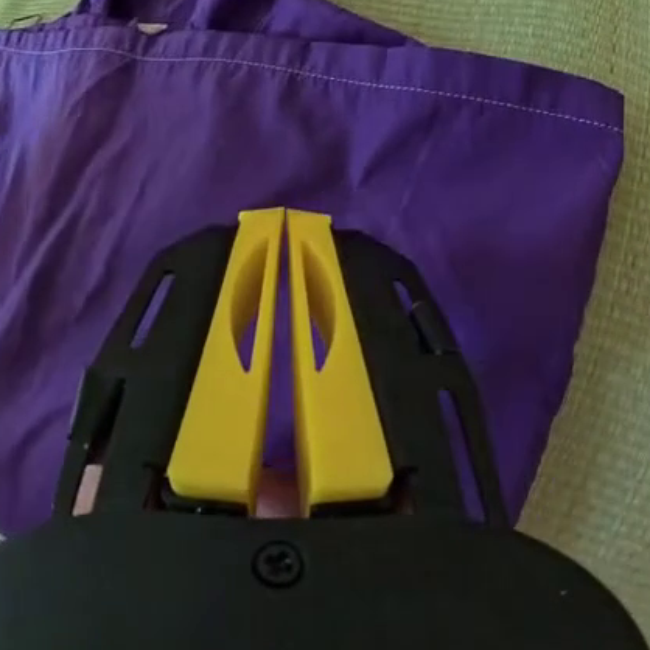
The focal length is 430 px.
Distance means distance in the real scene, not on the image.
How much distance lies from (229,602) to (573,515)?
0.18 meters

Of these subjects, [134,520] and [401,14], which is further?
[401,14]

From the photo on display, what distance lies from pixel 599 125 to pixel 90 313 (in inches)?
10.76

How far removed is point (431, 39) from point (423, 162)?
78 millimetres

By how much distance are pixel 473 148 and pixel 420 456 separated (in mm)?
149

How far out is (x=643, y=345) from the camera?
166 mm

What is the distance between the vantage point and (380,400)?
0.252 ft

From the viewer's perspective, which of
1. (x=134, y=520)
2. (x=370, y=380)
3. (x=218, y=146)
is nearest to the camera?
(x=134, y=520)

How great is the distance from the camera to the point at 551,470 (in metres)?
0.17

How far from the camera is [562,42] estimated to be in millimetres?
173

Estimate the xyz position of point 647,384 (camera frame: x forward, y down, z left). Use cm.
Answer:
(16.5, 3.3, -14.1)

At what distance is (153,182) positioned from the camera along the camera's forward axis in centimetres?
21.7

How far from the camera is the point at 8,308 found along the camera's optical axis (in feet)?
0.77

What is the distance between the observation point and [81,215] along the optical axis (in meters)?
0.23

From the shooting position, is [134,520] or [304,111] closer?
[134,520]

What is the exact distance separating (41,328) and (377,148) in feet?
0.72

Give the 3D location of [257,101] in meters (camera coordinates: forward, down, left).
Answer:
(0.200, -0.113, 0.034)

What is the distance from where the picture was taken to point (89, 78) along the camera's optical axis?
226 millimetres

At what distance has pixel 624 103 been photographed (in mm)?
152

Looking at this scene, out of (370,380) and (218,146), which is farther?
(218,146)

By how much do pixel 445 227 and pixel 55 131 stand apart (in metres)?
0.26

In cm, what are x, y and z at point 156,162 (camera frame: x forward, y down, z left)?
(21.7, -8.8, 9.4)

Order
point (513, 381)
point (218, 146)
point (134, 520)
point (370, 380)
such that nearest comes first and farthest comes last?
point (134, 520)
point (370, 380)
point (513, 381)
point (218, 146)
